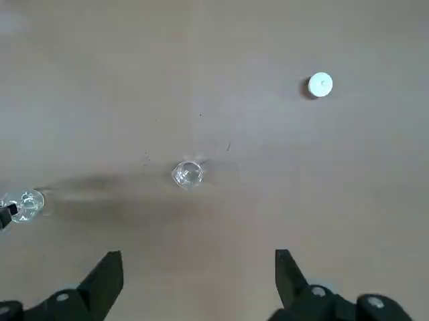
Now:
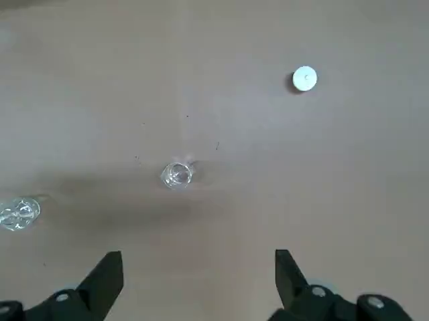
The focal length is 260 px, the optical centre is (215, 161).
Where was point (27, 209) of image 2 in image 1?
[31, 201]
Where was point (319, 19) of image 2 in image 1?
[336, 26]
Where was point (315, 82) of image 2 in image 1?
[330, 89]
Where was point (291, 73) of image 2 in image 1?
[307, 78]
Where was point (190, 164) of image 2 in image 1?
[200, 163]
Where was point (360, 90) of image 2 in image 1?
[372, 99]
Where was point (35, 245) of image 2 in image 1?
[37, 239]
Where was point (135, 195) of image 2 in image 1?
[142, 193]
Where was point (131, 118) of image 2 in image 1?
[142, 114]
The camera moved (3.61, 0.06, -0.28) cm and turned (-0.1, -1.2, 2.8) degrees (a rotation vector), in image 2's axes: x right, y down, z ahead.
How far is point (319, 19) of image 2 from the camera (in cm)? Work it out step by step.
In image 1: (336, 26)
Lens distortion: small
With the camera's turn undone = (336, 26) rotated by (0.1, 1.2, -2.8) degrees = (336, 18)
Shift in x = 336 - 319 = 17 px
Pixels from centre = 336 - 215 = 121 px
Depth = (focal length * move right - pixels from centre * move ahead) / shift = (260 * 3.61 - 121 * (-0.28)) / 17 = (938.6 - (-33.88)) / 17 = 972.48 / 17 = 57.2 cm
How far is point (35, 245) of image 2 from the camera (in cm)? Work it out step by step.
In image 1: (37, 239)
Lens distortion: small
With the camera's turn undone = (37, 239) rotated by (0.1, 1.2, -2.8) degrees = (49, 246)
Shift in x = 49 - 35 = 14 px
Pixels from centre = 49 - 215 = -166 px
Depth = (focal length * move right - pixels from centre * move ahead) / shift = (260 * 3.61 - (-166) * (-0.28)) / 14 = (938.6 - 46.48) / 14 = 892.12 / 14 = 63.7 cm
